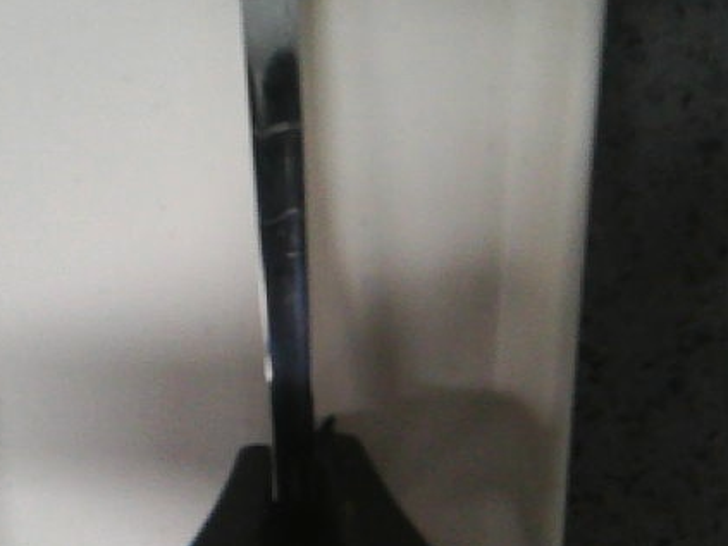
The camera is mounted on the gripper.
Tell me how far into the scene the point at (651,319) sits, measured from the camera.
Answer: around 12.1 centimetres
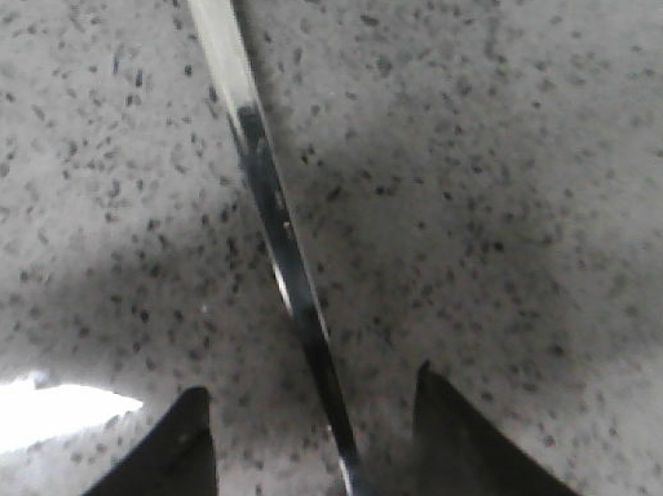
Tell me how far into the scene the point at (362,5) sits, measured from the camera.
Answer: around 13.2 centimetres
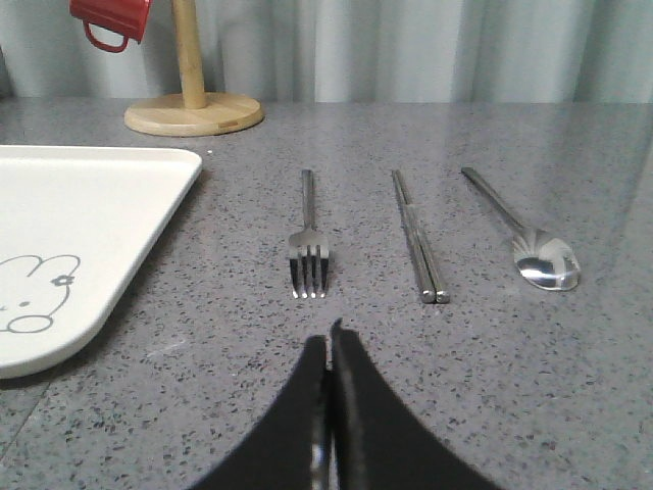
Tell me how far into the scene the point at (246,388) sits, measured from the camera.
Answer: around 21.1 centimetres
